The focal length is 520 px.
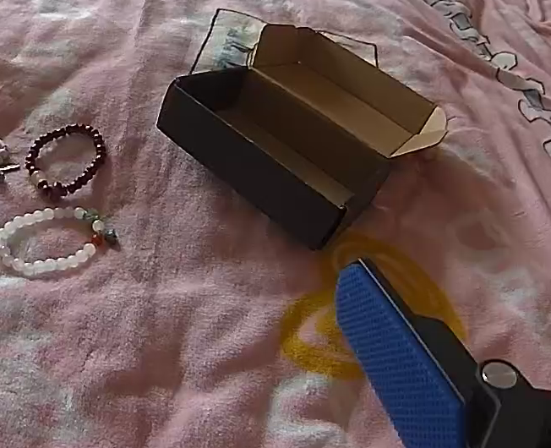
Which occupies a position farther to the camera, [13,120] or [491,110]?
[491,110]

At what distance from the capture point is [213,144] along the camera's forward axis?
0.341 meters

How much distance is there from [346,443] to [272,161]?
177 millimetres

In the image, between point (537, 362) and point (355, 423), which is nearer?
point (355, 423)

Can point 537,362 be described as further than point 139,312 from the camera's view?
Yes

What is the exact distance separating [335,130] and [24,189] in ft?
0.783

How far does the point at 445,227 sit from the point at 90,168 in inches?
10.98

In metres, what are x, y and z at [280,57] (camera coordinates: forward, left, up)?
(0.462, -0.008, 0.150)

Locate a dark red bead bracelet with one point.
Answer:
(67, 159)

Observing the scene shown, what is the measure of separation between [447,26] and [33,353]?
633mm

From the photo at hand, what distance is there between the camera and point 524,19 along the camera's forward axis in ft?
2.371

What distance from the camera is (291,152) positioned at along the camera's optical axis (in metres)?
0.416

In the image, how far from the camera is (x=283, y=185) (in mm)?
325

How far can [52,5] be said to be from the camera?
0.470 meters

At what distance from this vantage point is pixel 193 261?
0.338 meters

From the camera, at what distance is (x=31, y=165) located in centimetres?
34.9

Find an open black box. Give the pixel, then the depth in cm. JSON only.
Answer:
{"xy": [297, 133], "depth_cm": 41.5}

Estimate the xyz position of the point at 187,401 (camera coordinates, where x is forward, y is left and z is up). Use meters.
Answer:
(0.277, 0.043, -0.100)

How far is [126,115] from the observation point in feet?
1.280
